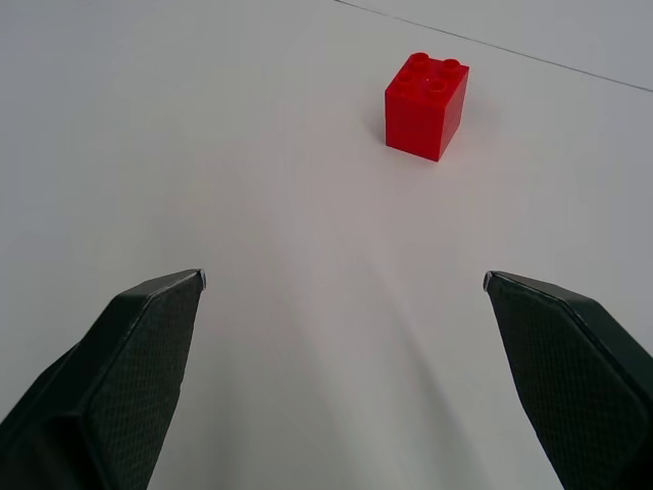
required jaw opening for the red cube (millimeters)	40
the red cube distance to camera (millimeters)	190
